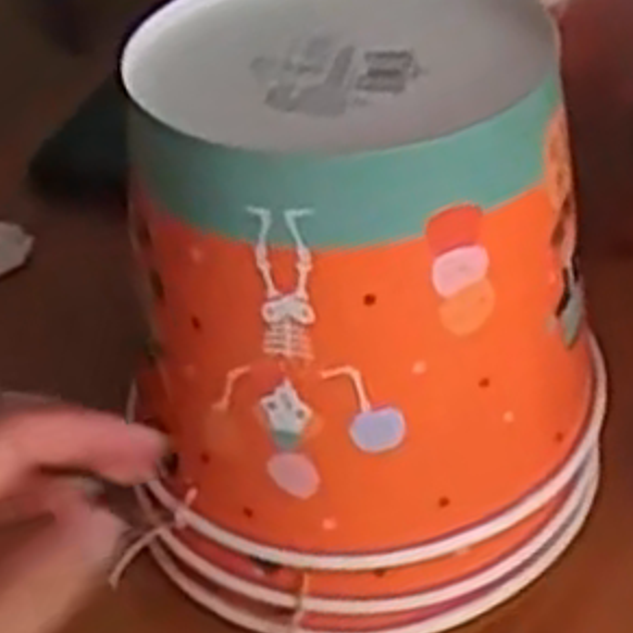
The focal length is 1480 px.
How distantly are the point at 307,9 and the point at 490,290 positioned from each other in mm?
115

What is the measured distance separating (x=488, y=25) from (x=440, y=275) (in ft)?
0.259

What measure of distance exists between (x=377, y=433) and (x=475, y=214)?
7.1 cm

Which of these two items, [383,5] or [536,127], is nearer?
[536,127]

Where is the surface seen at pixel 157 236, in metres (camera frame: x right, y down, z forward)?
(-0.046, -0.023, 0.427)

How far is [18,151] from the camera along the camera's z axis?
2.516ft

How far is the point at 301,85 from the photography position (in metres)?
0.444

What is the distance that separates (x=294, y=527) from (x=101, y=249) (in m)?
0.253

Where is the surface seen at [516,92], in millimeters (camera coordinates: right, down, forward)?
(54, -61, 397)

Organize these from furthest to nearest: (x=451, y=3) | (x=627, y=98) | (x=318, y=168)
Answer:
1. (x=627, y=98)
2. (x=451, y=3)
3. (x=318, y=168)

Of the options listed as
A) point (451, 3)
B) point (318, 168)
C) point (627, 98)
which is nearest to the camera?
point (318, 168)

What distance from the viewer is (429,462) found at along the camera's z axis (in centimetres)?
43.9

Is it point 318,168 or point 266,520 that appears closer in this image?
point 318,168

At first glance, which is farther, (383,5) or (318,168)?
(383,5)

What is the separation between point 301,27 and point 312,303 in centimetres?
10.3

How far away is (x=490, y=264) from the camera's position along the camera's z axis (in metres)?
0.415

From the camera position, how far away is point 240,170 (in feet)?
1.296

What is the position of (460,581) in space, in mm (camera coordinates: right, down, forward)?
(45, 82, 465)

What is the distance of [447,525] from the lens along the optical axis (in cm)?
45.2

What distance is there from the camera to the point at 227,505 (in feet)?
1.515

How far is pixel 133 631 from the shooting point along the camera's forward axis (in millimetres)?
489

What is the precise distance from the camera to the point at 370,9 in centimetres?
45.7

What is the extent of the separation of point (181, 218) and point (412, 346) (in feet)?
0.244
